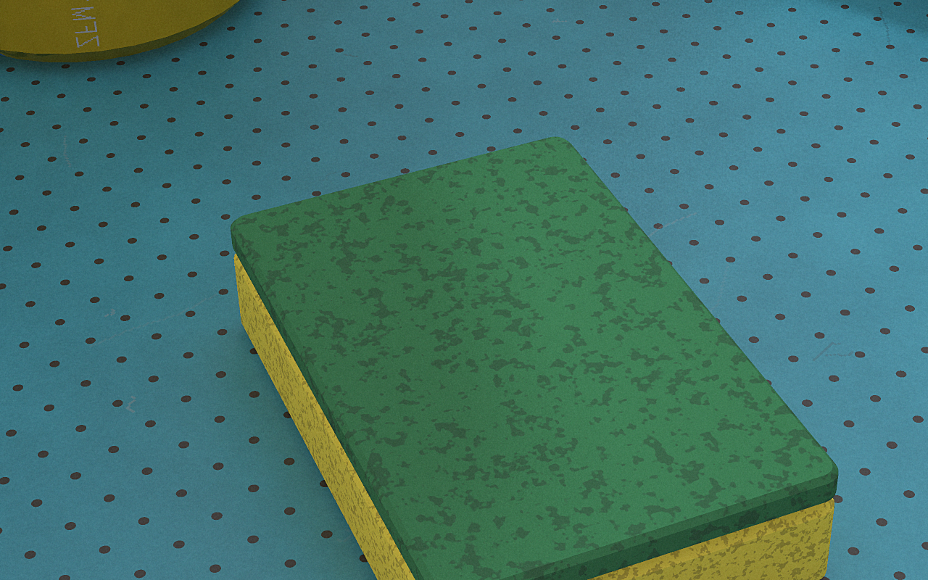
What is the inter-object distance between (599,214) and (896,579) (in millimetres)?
86

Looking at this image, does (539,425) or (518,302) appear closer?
(539,425)

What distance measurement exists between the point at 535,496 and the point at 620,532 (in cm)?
1.5

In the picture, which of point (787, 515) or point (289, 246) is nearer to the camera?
point (787, 515)

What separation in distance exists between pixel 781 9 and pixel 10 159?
0.592 ft

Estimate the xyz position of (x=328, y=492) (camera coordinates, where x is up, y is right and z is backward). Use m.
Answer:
(-0.035, -0.024, -0.356)

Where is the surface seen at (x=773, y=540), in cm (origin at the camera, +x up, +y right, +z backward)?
(-3.9, 4.9, -32.3)

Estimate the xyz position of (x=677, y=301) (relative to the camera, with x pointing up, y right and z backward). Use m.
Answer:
(-0.002, 0.037, -0.355)

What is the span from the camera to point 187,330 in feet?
1.28

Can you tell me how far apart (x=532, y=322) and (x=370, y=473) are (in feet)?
0.15

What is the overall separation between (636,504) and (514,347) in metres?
0.04

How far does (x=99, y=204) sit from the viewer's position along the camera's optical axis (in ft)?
1.39

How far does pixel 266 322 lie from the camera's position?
0.37m

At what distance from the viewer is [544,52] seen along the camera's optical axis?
468mm

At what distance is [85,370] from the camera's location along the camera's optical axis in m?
0.38

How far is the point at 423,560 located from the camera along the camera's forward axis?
1.010ft

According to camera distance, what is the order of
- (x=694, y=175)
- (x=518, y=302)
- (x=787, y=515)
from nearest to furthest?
(x=787, y=515) → (x=518, y=302) → (x=694, y=175)

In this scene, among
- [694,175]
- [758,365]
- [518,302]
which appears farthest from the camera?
[694,175]

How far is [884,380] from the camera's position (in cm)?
37.5

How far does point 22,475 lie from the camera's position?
0.36 metres

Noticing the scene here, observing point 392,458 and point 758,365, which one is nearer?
point 392,458

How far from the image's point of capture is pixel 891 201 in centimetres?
41.9

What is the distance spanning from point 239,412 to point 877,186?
0.14 meters
